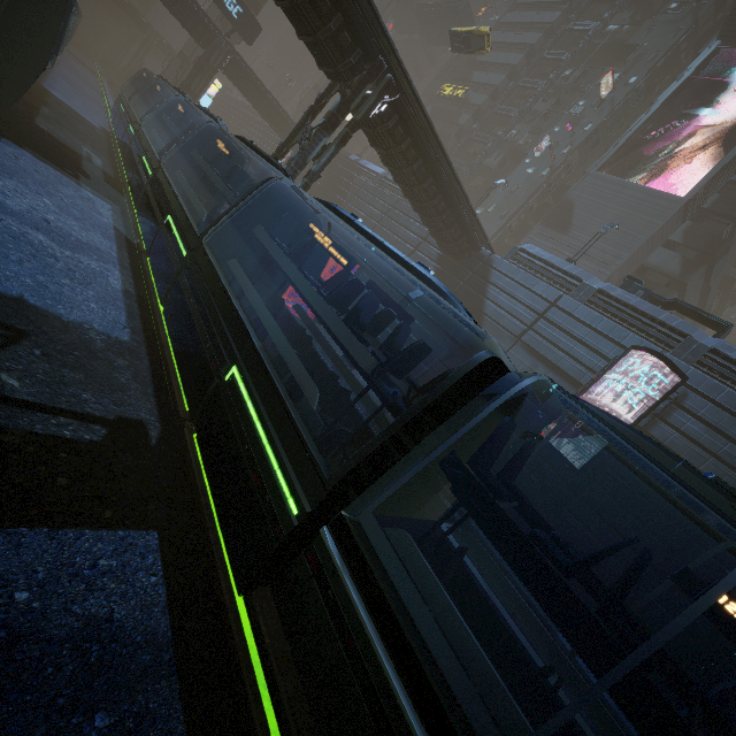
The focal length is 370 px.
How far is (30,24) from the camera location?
12.0 m

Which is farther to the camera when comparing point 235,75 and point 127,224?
point 235,75

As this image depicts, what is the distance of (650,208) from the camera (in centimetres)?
3161

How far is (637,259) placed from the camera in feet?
106

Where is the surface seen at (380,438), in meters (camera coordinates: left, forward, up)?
(-0.15, 4.58, -0.88)

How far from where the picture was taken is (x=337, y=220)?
8727 millimetres

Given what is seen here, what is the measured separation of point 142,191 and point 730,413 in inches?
1060

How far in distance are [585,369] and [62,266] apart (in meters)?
22.4

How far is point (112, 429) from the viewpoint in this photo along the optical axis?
284 inches

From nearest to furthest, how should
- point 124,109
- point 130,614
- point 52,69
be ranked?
point 130,614 → point 124,109 → point 52,69

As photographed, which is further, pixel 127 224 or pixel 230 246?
pixel 127 224

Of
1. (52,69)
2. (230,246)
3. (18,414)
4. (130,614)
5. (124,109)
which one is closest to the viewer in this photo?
(130,614)

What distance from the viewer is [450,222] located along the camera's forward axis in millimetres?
23484

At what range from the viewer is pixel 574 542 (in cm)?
1727

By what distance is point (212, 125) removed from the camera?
48.9 feet

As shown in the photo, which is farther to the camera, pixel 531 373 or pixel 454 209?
pixel 454 209

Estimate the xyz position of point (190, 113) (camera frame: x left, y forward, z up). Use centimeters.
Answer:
(1003, 2078, 1438)

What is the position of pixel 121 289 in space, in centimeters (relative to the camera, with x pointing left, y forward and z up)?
(791, 1180, 253)

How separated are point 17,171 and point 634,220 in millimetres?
40676

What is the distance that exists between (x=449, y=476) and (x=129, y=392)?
7.67m

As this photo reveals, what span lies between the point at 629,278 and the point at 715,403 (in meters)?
10.1

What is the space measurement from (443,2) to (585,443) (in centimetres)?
6205

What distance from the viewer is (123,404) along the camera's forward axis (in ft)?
26.1
